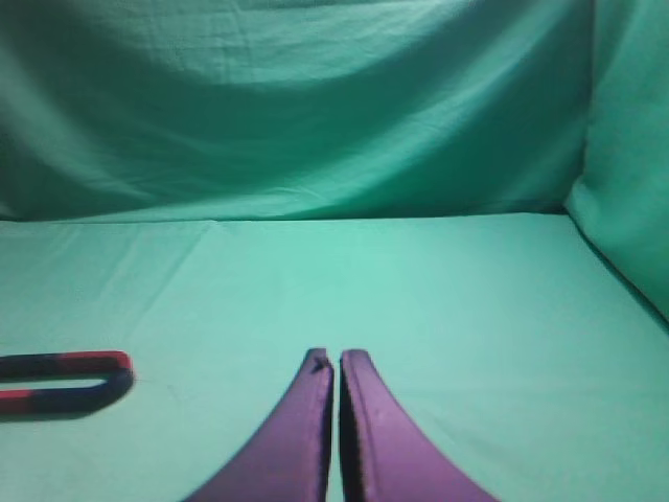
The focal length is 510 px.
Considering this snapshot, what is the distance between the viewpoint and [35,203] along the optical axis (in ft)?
2.69

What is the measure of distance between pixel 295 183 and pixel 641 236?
1.442ft

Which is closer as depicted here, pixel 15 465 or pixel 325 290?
pixel 15 465

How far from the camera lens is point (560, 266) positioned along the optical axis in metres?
0.59

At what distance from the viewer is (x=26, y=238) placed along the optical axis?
2.589ft

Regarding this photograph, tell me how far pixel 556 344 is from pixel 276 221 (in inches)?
16.75

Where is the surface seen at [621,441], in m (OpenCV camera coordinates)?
(0.210, 0.155, 0.382)

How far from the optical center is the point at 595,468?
0.36 m

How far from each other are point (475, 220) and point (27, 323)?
22.32 inches

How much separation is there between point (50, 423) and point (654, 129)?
62.1 centimetres

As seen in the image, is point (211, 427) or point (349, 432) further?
point (211, 427)

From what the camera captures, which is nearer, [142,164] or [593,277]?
[593,277]

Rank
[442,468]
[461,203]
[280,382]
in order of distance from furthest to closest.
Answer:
[461,203] > [280,382] > [442,468]

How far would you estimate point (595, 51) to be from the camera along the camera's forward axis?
1.984 ft

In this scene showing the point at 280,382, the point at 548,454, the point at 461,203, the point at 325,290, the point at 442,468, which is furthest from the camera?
the point at 461,203

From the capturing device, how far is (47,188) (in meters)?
0.80

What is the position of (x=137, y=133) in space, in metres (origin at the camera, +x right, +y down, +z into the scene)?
(-0.288, -0.142, 0.744)

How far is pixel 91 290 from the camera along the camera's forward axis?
0.64 m

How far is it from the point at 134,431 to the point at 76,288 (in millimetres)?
286

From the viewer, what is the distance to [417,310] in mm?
544

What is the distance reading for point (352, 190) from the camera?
731 millimetres

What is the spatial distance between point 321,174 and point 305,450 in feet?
2.20

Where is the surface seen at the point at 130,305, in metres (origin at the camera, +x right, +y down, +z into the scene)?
(-0.242, 0.086, 0.603)
